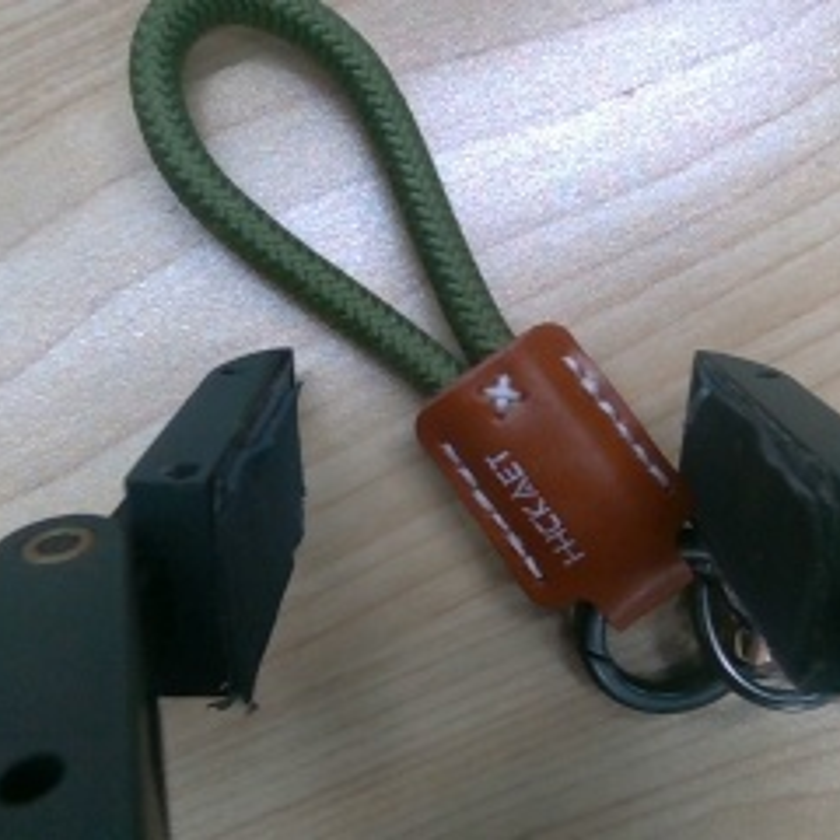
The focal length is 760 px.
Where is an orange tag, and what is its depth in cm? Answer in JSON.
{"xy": [575, 498], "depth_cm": 10.0}
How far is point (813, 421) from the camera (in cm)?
7.9
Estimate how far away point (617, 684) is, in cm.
10.6
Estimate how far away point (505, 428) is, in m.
0.098
